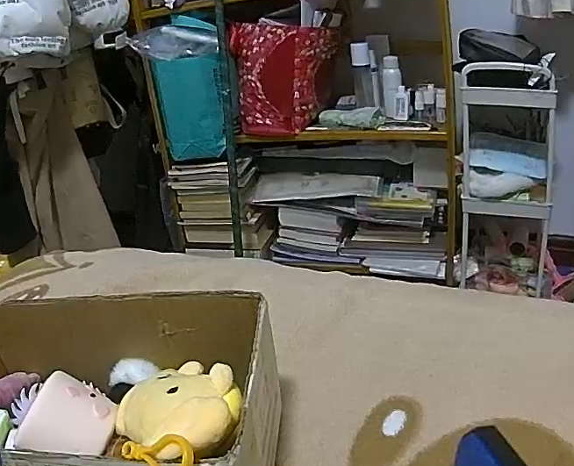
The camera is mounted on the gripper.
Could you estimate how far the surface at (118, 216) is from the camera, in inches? That's 54 in.
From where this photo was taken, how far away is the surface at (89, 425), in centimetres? It's 27 cm away.
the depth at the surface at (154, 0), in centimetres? I'd estimate 117 cm.
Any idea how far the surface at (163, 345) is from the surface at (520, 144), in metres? It comes to 1.03 m.
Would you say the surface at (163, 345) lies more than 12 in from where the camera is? yes
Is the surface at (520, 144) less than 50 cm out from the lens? no
